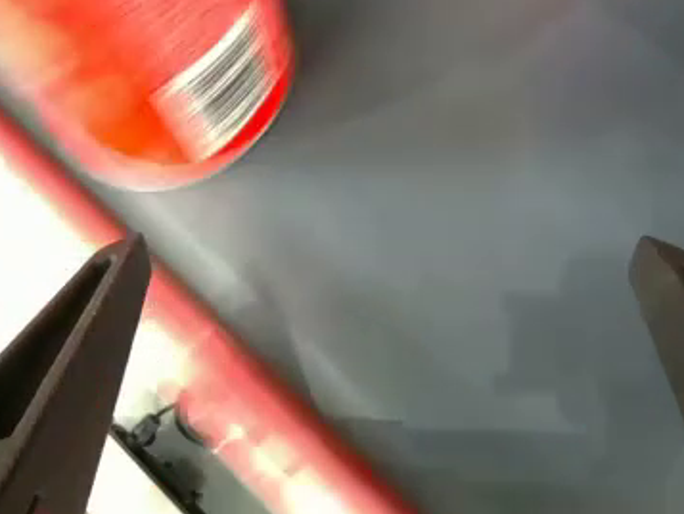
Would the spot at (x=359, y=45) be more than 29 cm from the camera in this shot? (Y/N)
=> N.
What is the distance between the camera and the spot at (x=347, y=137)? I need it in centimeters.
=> Close to 17.9 cm.
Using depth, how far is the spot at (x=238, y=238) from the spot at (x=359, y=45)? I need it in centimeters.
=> It comes to 6.7 cm.
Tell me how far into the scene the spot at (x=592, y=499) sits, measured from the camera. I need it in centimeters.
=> Roughly 15.5 cm from the viewpoint.
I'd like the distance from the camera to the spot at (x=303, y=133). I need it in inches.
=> Looks like 7.1 in.
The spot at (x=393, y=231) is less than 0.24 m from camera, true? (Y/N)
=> Y.
